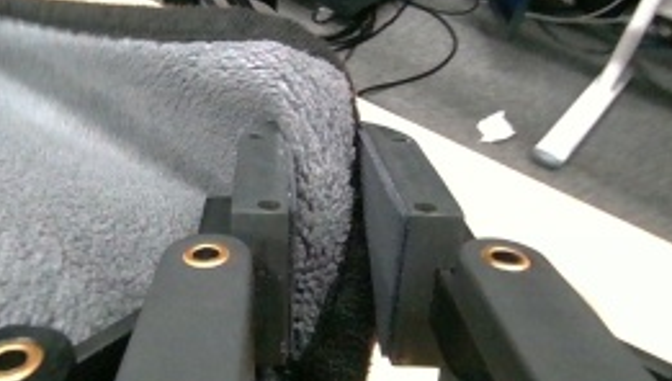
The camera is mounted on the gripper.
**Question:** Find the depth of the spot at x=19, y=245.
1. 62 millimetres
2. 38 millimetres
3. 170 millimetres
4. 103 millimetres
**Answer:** 4

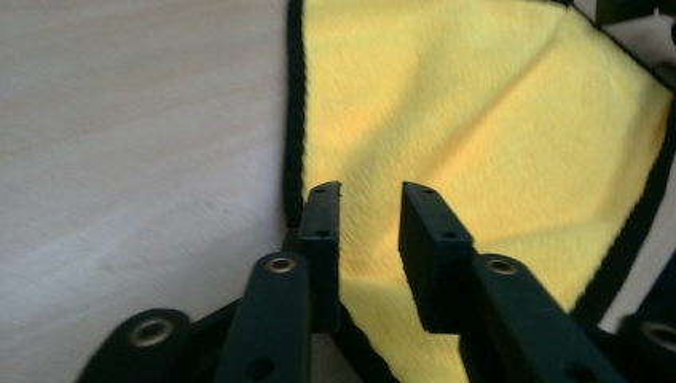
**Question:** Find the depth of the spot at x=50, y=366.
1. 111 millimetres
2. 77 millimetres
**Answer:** 1

